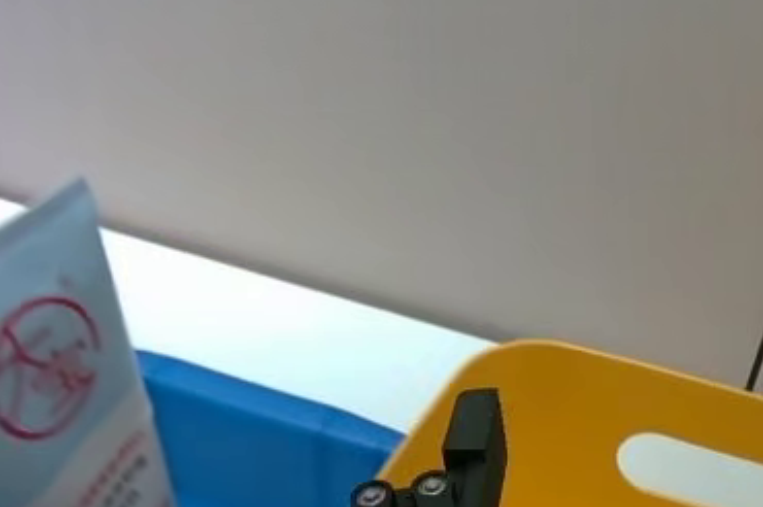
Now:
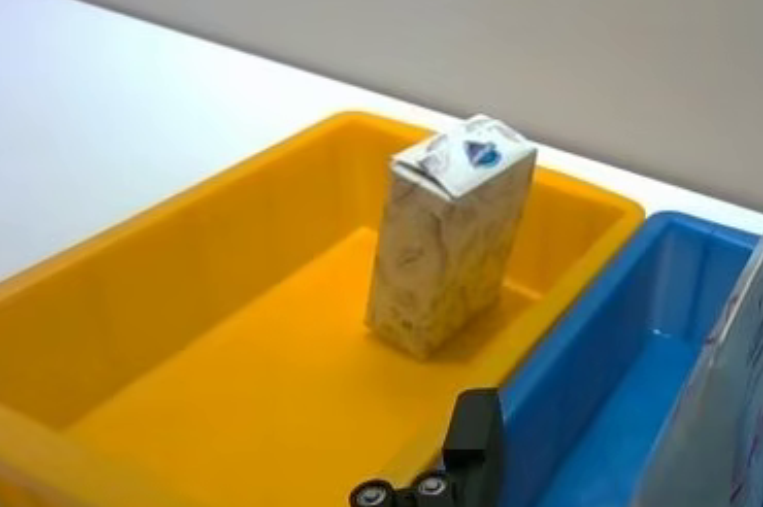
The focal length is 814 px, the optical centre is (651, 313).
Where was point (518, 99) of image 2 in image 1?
[34, 146]
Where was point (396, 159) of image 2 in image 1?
out of view
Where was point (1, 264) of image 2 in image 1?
out of view
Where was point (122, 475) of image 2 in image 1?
out of view
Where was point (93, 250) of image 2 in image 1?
out of view
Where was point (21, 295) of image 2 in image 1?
out of view
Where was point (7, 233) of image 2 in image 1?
out of view
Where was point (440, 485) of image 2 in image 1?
on the gripper
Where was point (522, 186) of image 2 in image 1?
out of view
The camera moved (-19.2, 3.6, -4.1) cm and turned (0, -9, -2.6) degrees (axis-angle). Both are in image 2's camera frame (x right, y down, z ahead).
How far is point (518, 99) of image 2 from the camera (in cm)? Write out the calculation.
Same point in image 1: (34, 146)
Lens distortion: too large to triangulate
Estimated depth ~ 57.6 cm
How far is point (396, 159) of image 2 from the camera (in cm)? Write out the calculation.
Same point in image 1: out of view, so can't triangulate
Estimated depth ~ 31.4 cm
